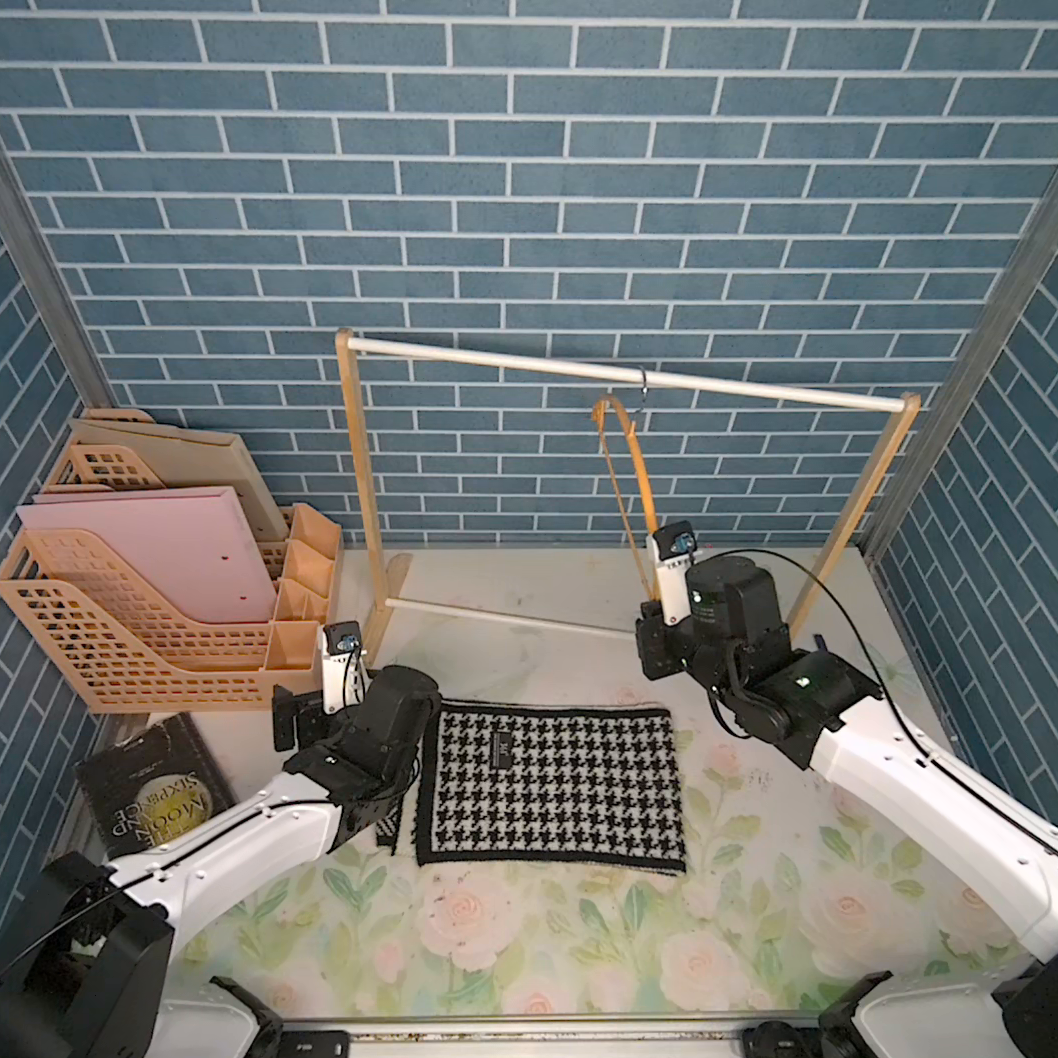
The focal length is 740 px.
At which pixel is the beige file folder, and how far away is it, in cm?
(186, 458), 96.6 cm
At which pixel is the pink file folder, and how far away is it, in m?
(191, 554), 0.929 m
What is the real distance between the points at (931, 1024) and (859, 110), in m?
0.878
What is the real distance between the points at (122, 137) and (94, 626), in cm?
54.4
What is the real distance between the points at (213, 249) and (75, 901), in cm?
76.5
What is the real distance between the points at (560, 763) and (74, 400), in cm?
82.2
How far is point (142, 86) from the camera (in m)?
0.762
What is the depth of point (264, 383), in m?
1.031
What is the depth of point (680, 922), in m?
0.854
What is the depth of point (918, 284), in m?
0.936
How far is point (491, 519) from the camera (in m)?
1.229
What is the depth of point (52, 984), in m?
0.442
